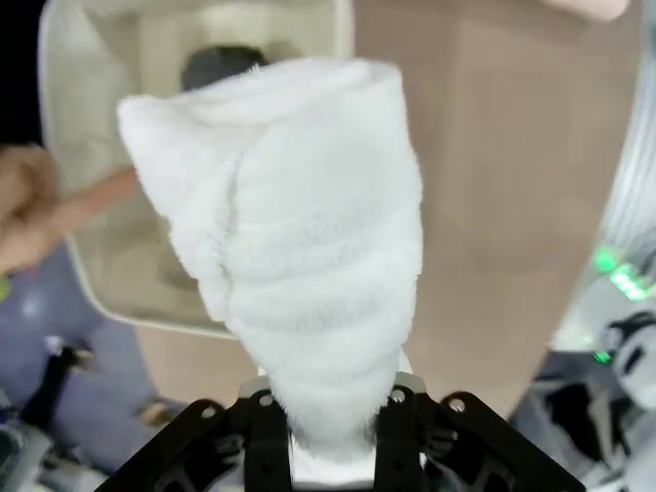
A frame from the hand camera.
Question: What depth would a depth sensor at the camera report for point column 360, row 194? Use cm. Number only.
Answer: 7.9

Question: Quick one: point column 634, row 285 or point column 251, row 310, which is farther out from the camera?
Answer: point column 634, row 285

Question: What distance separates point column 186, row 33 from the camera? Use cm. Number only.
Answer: 29.2

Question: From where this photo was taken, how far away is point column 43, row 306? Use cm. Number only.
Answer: 153.9

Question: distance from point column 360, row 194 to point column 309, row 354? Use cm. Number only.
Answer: 4.1

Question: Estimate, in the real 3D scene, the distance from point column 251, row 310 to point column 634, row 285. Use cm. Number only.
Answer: 70.4

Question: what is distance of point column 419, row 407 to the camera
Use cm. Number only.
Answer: 10.5

